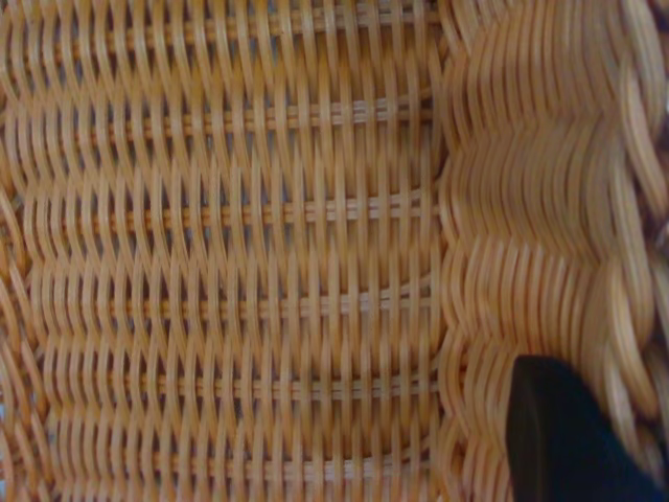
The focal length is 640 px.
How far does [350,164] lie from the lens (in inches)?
6.39

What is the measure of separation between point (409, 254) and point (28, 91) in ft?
0.368

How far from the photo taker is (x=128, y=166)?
175 mm

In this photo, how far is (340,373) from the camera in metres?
0.173

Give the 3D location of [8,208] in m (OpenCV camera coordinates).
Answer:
(-0.094, -0.014, 0.182)

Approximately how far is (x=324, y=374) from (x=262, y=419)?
0.079ft

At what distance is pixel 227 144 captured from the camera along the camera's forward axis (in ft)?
0.551

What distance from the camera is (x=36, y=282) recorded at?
18.8cm

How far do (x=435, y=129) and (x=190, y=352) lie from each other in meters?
0.092

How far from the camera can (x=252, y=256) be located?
0.173m

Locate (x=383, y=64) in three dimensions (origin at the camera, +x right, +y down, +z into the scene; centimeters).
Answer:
(1.0, -4.7, 15.6)

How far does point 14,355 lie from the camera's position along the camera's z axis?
18.9 cm

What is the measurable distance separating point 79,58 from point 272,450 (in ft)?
0.391

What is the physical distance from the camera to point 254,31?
0.525 ft

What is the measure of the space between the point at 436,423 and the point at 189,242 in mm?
82

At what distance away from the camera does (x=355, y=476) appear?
179 mm

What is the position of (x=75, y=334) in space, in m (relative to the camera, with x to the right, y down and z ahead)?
(-0.078, 0.022, 0.189)

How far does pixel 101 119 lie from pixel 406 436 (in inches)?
4.65
